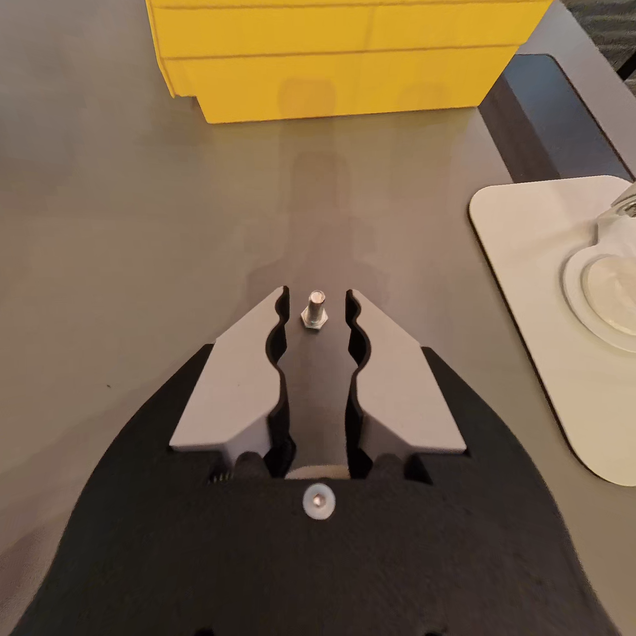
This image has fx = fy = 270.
The spot at pixel 241,96 closer than 400 millimeters to the lens? True or false?
Answer: True
how far between the spot at pixel 608,400 and the spot at pixel 440,173
Report lengths in mm.
Answer: My estimate is 208 millimeters.
So how far away from us is the spot at pixel 440,173 in this picture in mm?
Answer: 236 millimeters or so.
Say which is more distant from the camera: the spot at pixel 52,524 or the spot at pixel 608,400.
Answer: The spot at pixel 608,400, I'd say.
Would you say the spot at pixel 629,48 or the spot at pixel 237,454 is farther from the camera?
Answer: The spot at pixel 629,48 is the more distant one.
how far away is the spot at pixel 606,475 from the camera in this shot
Report lengths in mm.
Answer: Maybe 158 millimeters.
need distance the spot at pixel 629,48 to the spot at pixel 237,454
Report lengths in mm.
Answer: Approximately 4245 millimeters.
